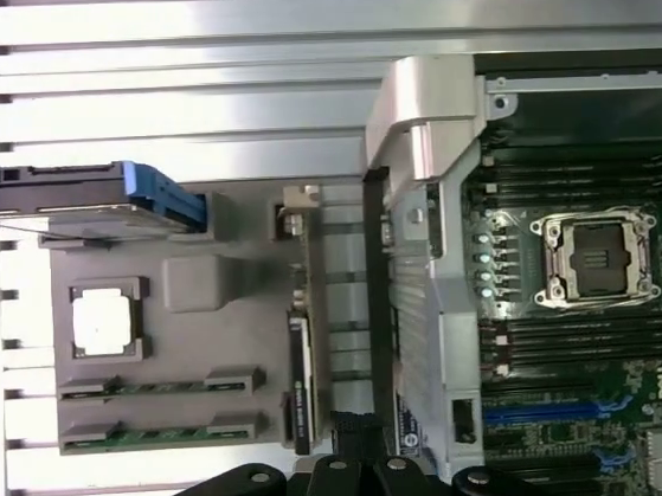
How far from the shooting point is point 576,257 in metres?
0.36

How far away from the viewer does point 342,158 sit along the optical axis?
384mm

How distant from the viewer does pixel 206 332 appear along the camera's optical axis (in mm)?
367

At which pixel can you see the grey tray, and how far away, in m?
[193,279], 0.233 m

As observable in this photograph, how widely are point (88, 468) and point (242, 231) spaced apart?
22.5cm

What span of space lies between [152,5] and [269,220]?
8.13 inches

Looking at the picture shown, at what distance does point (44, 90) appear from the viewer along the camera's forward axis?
383 mm

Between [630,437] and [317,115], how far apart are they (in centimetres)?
36.0

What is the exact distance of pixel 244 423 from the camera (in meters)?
0.35

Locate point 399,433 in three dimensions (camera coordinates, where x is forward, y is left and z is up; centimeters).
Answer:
(36.0, -5.3, -14.5)

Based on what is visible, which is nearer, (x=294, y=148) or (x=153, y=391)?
(x=153, y=391)

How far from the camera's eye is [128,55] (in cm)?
38.6

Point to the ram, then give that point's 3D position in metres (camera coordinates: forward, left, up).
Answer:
[155, 385], at (0.359, 0.136, -0.106)

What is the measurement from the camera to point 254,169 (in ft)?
1.25

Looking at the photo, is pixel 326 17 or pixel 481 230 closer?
pixel 481 230

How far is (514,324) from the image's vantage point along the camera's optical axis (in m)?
0.36

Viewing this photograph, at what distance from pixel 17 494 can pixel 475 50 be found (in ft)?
1.72

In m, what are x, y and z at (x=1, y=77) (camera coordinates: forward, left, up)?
(0.382, 0.270, 0.140)
